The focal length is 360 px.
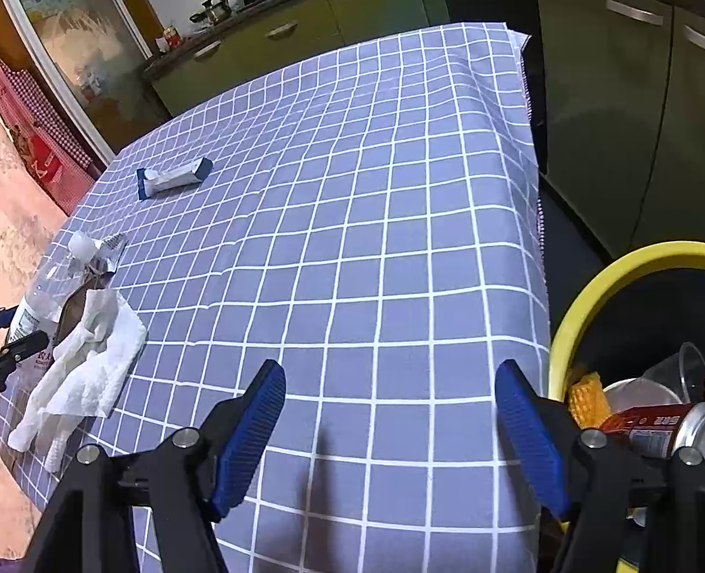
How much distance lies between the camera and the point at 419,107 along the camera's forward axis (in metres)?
0.28

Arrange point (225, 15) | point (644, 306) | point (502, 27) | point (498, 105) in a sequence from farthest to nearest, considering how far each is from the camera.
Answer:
point (225, 15) > point (502, 27) > point (498, 105) > point (644, 306)

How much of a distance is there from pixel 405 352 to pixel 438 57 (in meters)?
0.33

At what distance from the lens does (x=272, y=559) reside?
0.13 m

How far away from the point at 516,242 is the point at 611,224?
2.611 ft

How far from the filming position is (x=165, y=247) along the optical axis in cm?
30.1

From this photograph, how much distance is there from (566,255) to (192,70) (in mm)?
1638

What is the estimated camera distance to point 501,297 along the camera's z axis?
0.16 metres

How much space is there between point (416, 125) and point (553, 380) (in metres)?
0.21

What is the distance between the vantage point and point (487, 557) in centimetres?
10.0

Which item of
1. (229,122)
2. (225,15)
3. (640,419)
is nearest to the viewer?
(640,419)

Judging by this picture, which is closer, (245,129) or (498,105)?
(498,105)

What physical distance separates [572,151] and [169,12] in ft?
6.83

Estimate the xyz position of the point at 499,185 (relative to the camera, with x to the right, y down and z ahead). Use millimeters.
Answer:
(89, -61, 200)

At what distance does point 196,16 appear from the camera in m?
1.21

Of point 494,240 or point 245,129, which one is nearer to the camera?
point 494,240

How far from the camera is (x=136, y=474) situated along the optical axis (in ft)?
0.23

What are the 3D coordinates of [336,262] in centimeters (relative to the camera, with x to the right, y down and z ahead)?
(-0.9, -1.4, 21.0)

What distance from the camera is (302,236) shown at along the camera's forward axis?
0.23 m

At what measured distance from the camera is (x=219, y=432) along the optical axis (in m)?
0.08

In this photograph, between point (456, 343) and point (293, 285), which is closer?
point (456, 343)

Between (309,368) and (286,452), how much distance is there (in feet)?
0.14

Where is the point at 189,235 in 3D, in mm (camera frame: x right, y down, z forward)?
(-145, -43, 294)
